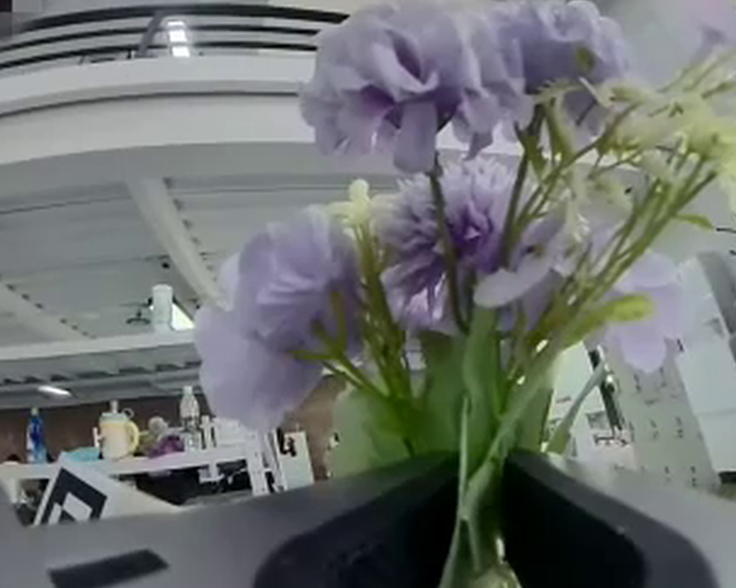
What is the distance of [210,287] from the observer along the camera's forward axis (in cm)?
334.9

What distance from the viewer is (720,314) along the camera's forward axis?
1.822 meters

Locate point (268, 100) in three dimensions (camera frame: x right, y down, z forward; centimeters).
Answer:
(-52.4, -91.3, 172.2)

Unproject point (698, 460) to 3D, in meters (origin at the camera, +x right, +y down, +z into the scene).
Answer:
(2.522, 1.449, 2.041)

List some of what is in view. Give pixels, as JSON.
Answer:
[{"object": "blooms", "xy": [440, 112]}]

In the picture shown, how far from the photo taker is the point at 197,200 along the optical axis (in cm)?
241.8

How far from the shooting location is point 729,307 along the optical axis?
6.071 feet

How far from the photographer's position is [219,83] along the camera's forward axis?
1634mm

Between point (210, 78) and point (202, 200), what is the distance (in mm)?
955

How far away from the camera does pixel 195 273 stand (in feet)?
9.696

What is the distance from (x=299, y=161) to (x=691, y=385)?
10.100ft

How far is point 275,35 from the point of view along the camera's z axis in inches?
87.96

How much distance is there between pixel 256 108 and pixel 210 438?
1434 millimetres

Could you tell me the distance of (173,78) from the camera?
158.8 cm
